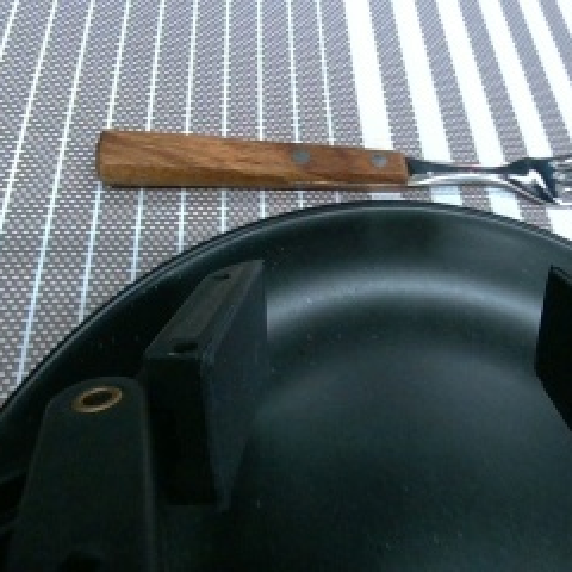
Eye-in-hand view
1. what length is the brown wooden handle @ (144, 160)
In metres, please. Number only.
0.098
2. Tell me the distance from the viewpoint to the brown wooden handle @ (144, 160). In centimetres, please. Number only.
15.7
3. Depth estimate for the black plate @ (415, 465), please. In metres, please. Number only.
0.137
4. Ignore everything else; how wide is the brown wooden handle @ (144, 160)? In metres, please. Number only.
0.015
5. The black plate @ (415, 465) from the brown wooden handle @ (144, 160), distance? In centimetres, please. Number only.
11.9
